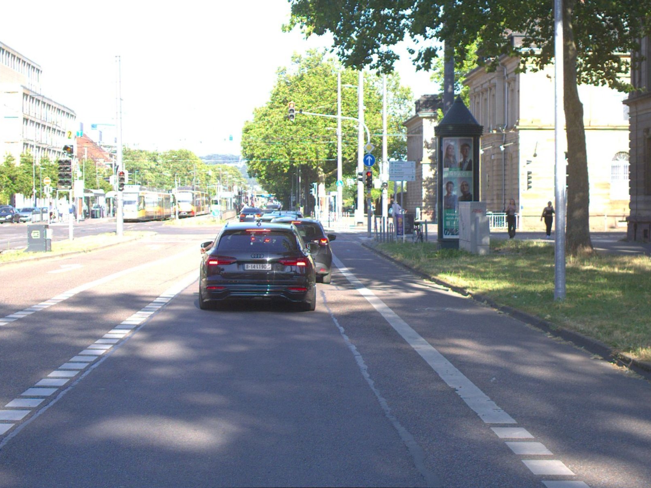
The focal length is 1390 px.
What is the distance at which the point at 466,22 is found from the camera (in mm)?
35628

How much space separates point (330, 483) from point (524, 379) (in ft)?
18.8

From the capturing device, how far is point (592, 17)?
128 feet

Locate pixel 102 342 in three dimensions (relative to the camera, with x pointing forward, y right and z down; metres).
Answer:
(16.84, -2.69, 1.18)

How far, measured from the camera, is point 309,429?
10.3 metres

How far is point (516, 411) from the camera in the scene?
11497 mm

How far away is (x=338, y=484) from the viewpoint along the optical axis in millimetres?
8111

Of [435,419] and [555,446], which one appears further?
[435,419]

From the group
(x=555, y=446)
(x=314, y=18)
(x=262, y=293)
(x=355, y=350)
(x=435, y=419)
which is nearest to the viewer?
(x=555, y=446)

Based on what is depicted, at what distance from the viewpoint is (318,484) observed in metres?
8.05

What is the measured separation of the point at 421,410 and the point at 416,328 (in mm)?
8113

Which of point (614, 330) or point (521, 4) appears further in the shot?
point (521, 4)

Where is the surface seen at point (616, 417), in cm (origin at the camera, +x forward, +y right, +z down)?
(1109, 231, 137)

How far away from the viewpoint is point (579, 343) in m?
17.3

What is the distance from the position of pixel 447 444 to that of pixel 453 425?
0.88 m

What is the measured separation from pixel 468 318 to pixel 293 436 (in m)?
11.6

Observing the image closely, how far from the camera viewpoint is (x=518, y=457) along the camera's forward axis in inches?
362

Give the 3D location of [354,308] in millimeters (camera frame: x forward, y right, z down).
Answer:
(23397, 492, 1082)

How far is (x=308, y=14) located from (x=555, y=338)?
63.4 feet

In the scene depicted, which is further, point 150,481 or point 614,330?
point 614,330

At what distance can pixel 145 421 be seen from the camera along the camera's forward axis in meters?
10.5

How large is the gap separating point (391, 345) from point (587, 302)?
5688mm

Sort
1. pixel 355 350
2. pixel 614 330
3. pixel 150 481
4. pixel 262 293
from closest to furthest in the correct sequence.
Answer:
pixel 150 481, pixel 355 350, pixel 614 330, pixel 262 293
